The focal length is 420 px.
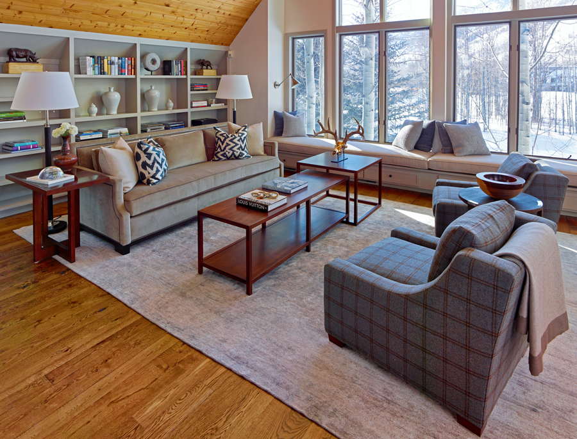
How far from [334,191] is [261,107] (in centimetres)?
222

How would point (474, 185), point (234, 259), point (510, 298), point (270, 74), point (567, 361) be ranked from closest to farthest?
point (510, 298), point (567, 361), point (234, 259), point (474, 185), point (270, 74)

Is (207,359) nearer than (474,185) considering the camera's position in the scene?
Yes

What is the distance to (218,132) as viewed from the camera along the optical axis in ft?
16.3

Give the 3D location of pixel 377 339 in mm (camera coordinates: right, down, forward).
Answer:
(419, 566, 1960)

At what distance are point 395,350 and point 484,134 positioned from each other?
14.8 feet

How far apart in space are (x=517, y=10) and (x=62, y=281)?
18.6 feet

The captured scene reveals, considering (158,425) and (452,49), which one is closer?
(158,425)

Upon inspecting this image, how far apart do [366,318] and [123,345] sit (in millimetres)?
1364

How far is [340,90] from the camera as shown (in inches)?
258

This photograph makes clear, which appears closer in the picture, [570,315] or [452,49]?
[570,315]

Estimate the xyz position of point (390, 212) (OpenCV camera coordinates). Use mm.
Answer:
(1129, -78, 4617)

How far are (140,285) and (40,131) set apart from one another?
290cm

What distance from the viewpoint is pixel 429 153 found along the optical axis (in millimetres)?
5492

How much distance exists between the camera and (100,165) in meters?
3.60

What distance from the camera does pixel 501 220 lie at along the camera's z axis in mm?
1746

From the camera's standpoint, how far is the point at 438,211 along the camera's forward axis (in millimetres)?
3400

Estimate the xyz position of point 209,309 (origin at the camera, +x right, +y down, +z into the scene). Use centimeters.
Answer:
(-51, 58, 267)

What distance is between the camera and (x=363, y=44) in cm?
623

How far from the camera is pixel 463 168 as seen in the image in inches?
195

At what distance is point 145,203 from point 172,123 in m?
2.89

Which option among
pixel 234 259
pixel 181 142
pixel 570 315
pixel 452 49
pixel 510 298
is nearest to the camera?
pixel 510 298

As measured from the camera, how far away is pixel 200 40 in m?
6.27
